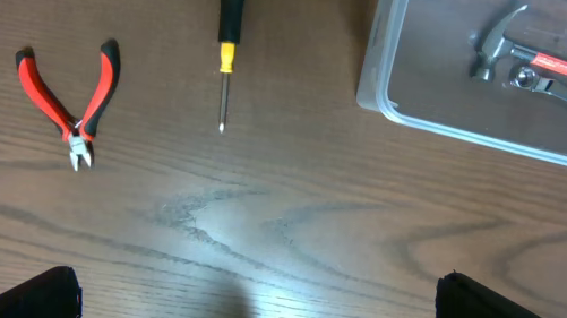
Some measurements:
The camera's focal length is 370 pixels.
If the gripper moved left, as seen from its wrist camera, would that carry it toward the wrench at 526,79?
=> no
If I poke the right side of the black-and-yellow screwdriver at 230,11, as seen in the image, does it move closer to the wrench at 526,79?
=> no
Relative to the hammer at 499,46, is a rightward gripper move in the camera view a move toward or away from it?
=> toward
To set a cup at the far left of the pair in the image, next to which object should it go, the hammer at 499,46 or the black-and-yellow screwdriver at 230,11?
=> the black-and-yellow screwdriver
